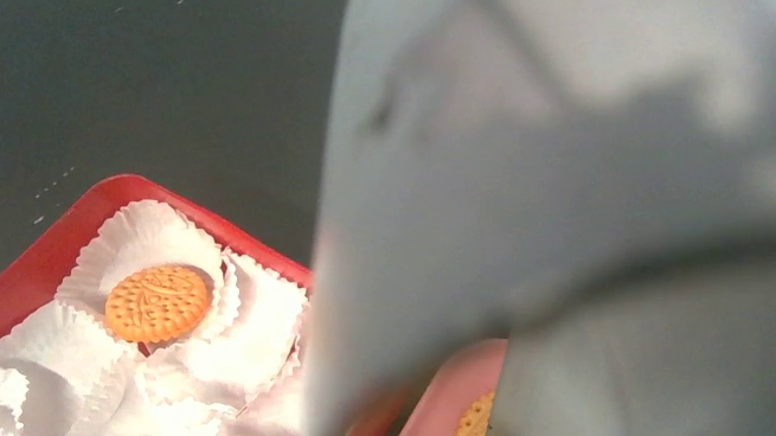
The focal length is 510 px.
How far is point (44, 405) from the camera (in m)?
0.235
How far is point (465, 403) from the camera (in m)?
0.232
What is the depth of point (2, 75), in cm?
40.2
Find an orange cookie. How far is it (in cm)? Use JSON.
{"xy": [158, 301], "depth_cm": 26.2}
